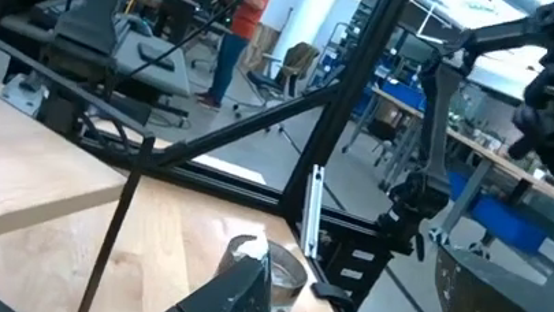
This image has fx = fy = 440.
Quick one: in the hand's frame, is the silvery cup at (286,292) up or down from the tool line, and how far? 0.155 metres down
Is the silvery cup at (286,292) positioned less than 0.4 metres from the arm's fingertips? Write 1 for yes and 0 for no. 1
